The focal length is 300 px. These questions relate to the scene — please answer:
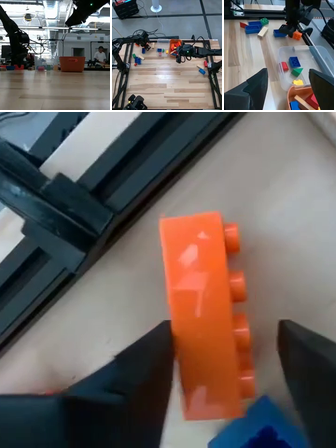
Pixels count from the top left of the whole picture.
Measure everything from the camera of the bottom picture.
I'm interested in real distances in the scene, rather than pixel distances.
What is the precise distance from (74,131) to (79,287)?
6.4 cm

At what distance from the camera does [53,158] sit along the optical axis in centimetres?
12.6

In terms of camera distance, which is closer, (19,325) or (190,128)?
(190,128)

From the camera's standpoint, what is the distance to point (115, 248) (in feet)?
0.43

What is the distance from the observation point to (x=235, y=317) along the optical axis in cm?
9.6

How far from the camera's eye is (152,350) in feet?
0.26

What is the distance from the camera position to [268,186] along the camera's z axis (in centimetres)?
11.6

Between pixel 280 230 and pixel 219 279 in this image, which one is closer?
pixel 219 279

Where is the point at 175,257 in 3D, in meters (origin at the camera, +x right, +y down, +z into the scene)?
(0.003, -0.007, 0.093)

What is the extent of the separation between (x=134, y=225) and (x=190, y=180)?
30 millimetres

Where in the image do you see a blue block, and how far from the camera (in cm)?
(256,428), 11.5 cm

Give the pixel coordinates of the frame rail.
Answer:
[1, 290]

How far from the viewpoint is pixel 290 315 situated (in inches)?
4.62

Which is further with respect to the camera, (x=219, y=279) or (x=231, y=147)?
(x=231, y=147)

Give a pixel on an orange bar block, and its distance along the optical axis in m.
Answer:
(200, 313), 0.093 m

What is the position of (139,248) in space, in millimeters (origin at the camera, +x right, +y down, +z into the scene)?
(-12, -13, 130)

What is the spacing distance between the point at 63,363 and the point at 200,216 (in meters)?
0.10

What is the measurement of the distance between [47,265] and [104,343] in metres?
0.04

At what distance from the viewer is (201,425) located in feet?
0.42

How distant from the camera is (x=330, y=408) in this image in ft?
0.22
